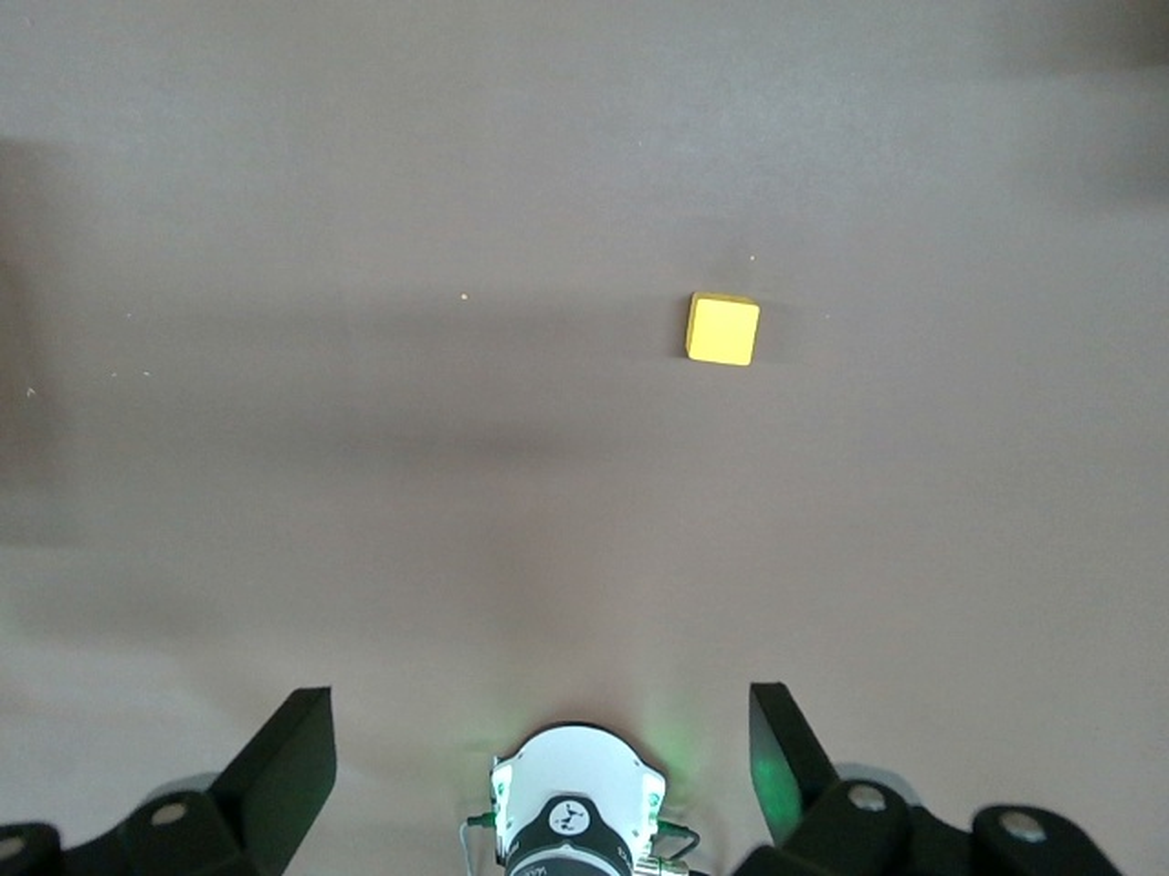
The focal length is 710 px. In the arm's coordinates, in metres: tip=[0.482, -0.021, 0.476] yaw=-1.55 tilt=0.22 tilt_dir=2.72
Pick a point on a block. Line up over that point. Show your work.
Block: at (724, 329)
Where the gripper would land: (621, 339)
Gap right in the image ≈ 0.083 m
Gap up in the image ≈ 0.016 m
Image right, in the arm's axes = (cos(yaw), sin(yaw)) = (cos(-1.55), sin(-1.55)) = (0.021, -1.000)
Image up, in the arm's axes = (-sin(yaw), cos(yaw)) = (1.000, 0.021)
Move = gap right * image right + gap up * image up = 0.083 * (0.021, -1.000) + 0.016 * (1.000, 0.021) = (0.018, -0.083) m
Target = tip + move = (0.482, -0.021) + (0.018, -0.083) = (0.500, -0.104) m
Distance to move = sqrt(0.018^2 + (-0.083)^2) = 0.085 m
Already lined up (within 0.02 m)? 0.085 >= 0.02, so no
